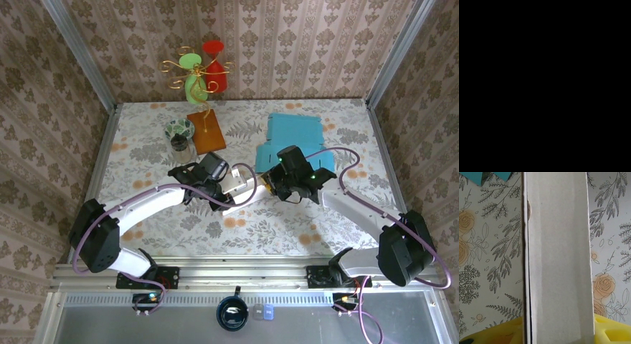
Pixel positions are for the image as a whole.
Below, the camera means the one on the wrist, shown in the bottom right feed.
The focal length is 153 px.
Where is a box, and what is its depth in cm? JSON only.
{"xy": [557, 258], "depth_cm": 6.2}
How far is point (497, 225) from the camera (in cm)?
19.8
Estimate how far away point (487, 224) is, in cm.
19.8
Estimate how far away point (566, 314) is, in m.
0.061
